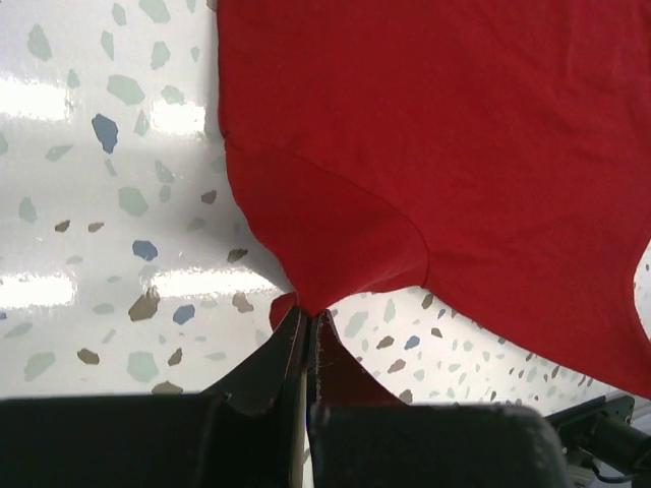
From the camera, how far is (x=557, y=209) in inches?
16.90

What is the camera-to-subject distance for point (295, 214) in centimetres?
27.6

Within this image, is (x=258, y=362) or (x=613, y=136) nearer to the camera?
(x=258, y=362)

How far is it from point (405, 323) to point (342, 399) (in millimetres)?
345

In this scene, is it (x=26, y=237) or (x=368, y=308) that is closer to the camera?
(x=26, y=237)

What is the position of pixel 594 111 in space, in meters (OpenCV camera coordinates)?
(0.293, -0.152, 0.437)

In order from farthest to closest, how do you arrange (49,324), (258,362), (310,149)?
1. (310,149)
2. (49,324)
3. (258,362)

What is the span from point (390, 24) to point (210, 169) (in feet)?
0.565

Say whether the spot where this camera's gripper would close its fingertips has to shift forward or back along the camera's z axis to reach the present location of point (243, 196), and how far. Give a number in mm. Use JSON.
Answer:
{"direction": "forward", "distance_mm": 121}

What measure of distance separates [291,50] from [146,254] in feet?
0.544

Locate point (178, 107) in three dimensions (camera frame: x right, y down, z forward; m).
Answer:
(-0.095, -0.087, 0.245)

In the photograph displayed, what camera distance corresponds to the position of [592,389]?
1.850ft

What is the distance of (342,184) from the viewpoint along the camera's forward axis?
300 millimetres

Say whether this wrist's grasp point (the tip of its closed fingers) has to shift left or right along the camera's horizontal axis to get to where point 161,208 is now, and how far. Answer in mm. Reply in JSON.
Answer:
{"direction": "left", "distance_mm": 100}

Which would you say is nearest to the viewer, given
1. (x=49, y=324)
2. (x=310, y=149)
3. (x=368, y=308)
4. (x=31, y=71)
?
(x=31, y=71)

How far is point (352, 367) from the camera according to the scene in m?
0.088

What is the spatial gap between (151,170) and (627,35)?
20.70 inches

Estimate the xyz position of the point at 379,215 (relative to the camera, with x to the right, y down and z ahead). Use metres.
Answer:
(0.038, -0.026, 0.316)

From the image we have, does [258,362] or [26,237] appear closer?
[258,362]

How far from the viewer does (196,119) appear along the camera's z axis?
251 mm

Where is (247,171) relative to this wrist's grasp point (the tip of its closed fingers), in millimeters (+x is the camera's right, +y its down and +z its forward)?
(-49, -76, 119)

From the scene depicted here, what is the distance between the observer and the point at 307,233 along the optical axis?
278 mm

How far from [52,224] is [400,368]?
0.299 metres

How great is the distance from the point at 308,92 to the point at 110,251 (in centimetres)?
16.8

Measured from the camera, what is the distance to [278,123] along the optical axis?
27.3 cm

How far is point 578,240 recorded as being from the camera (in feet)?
1.498

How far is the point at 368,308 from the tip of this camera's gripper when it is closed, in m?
0.202
